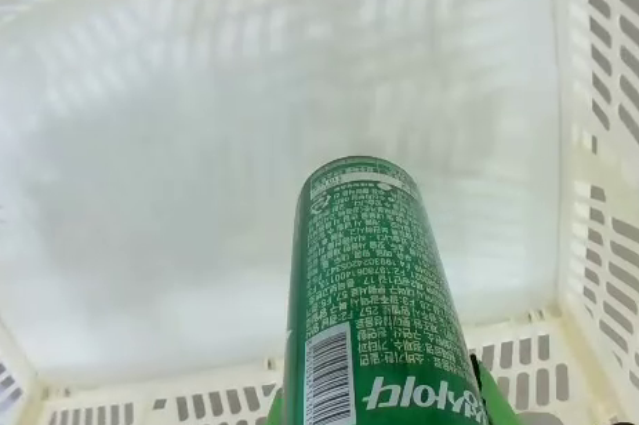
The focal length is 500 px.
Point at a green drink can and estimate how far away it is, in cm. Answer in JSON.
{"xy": [380, 349], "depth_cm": 11.6}
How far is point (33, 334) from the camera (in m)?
0.285
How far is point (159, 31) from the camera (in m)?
0.191
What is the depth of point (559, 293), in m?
0.278
